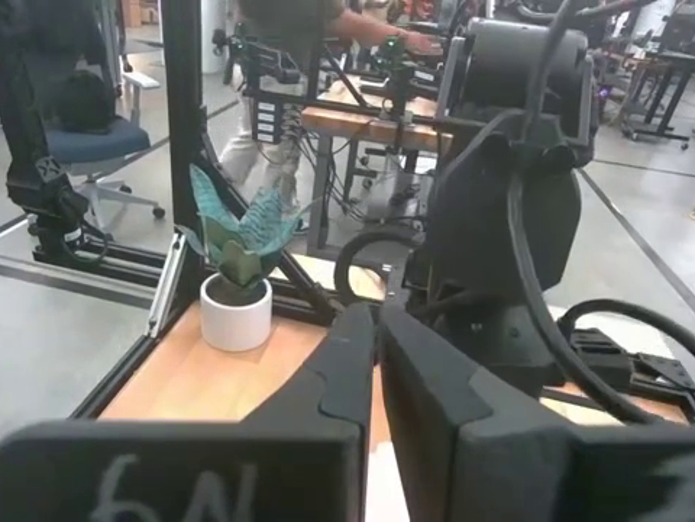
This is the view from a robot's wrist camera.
Estimate how far from the lens the surface at (80, 163) is. [metres]
Answer:
2.31 meters
Depth reading at the surface at (345, 92) in metres?
Answer:
2.18 meters
Not the pixel distance, the real one: how far is the surface at (319, 408) from the surface at (23, 321) in metres?
Answer:
2.29 meters
Please identify which of the surface at (268, 212) and the surface at (123, 83) is nearest the camera.
Answer:
the surface at (268, 212)
Depth to the surface at (23, 321), please. [metres]
Answer:
1.90 meters
